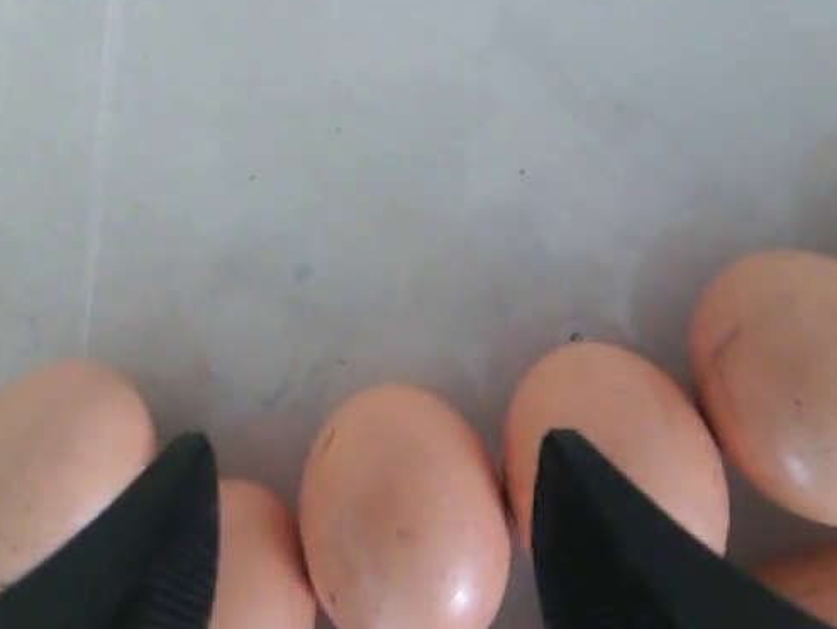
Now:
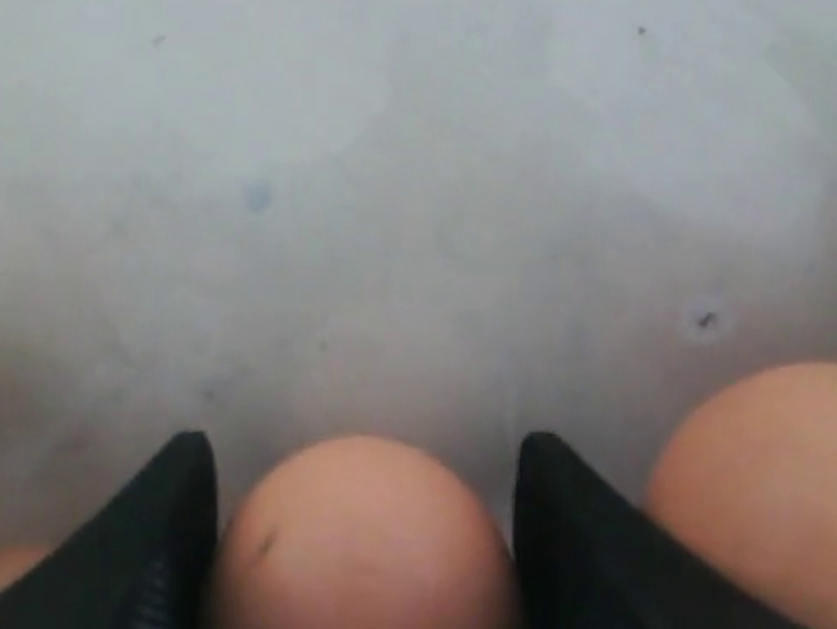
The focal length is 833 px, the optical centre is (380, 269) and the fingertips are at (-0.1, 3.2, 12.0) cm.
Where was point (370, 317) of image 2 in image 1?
[372, 341]
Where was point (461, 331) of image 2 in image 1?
[428, 345]
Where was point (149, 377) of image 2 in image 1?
[229, 392]
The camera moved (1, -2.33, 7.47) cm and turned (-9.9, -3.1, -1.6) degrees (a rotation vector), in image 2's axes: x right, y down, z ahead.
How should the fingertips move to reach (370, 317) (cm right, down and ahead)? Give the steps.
Match in image 1: (372, 341)
Lens distortion: small
Without the rotation = (372, 341) rotated by (9.9, 3.1, 1.6) degrees = (417, 197)
Disparity in y = 197 - 317 = -120 px
Pixels from centre = 197 - 269 = -72 px
Depth = (focal length × move down - pixels from centre × move ahead) / disparity = (833 × (-2.33) - (-72) × 7.47) / (-120) = (-1940.89 - (-537.84)) / (-120) = -1403.05 / (-120) = 11.7 cm
Right of the camera = (x - centre x) × depth / focal length = (370 - 380) × 11.7 / 833 = -0.1 cm
Down from the camera = (y - centre y) × depth / focal length = (317 - 269) × 11.7 / 833 = 0.7 cm
From the fingertips = (right, down, depth) - fingertips = (-0.1, 0.7, 11.7) - (-0.1, 3.2, 12.0) = (0.0, -2.5, -0.3) cm
Would the fingertips close on that exact spot? no
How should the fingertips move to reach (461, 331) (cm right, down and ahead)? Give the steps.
Match in image 1: (428, 345)
Lens distortion: small
Without the rotation = (428, 345) rotated by (9.9, 3.1, 1.6) degrees = (473, 203)
Disparity in y = 203 - 331 = -128 px
Pixels from centre = 203 - 269 = -66 px
Depth = (focal length × move down - pixels from centre × move ahead) / disparity = (833 × (-2.33) - (-66) × 7.47) / (-128) = (-1940.89 - (-493.02)) / (-128) = -1447.87 / (-128) = 11.3 cm
Right of the camera = (x - centre x) × depth / focal length = (461 - 380) × 11.3 / 833 = 1.1 cm
Down from the camera = (y - centre y) × depth / focal length = (331 - 269) × 11.3 / 833 = 0.8 cm
From the fingertips = (right, down, depth) - fingertips = (1.1, 0.8, 11.3) - (-0.1, 3.2, 12.0) = (1.2, -2.4, -0.7) cm
Would the fingertips close on that exact spot? no
